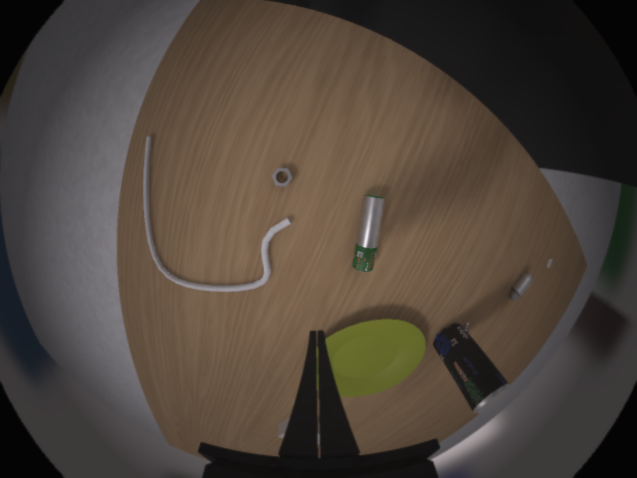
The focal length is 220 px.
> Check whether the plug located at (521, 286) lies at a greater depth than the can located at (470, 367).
yes
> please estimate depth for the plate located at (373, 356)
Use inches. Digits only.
10.2
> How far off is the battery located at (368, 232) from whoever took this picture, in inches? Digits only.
7.4
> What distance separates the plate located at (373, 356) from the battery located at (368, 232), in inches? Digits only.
7.2
